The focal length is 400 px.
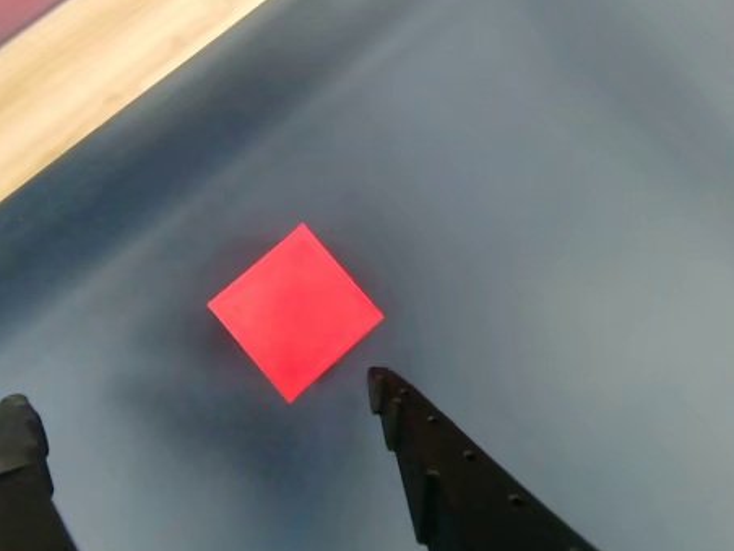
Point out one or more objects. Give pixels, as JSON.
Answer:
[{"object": "light wooden strip", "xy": [34, 106]}, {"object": "dark blue-grey mat", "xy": [637, 189]}, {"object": "red cube", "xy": [296, 308]}]

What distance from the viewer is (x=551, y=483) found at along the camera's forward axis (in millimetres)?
155

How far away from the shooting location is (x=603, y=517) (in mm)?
157

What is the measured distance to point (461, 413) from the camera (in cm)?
15.2

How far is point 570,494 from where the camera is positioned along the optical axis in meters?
0.156
